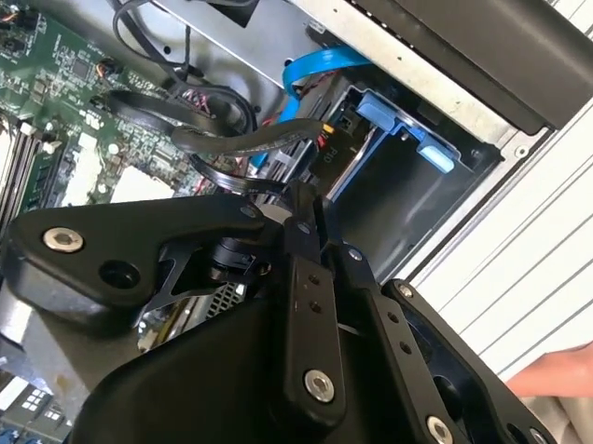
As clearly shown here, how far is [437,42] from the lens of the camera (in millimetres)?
130

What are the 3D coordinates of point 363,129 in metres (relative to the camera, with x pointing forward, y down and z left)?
(0.163, -0.041, -0.029)

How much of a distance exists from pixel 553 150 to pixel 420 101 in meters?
0.212

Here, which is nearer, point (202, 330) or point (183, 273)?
point (202, 330)

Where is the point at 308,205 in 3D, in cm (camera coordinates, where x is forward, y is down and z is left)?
(14.3, -0.6, -0.5)

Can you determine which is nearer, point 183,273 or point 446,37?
point 183,273

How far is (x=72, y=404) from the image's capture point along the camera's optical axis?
6.2 centimetres

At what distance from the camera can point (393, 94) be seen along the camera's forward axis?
0.154 metres

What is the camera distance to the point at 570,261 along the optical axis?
342 millimetres

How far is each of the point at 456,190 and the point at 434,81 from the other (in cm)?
5.5

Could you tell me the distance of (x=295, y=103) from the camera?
198 millimetres

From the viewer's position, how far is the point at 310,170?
16.9 centimetres

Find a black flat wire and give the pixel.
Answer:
(241, 141)

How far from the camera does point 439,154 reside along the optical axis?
155 mm

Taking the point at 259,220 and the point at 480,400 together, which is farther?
the point at 259,220

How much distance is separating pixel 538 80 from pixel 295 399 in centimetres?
14.0

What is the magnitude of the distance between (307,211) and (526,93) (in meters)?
0.091

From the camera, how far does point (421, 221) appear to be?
186mm

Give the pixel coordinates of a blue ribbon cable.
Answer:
(314, 69)
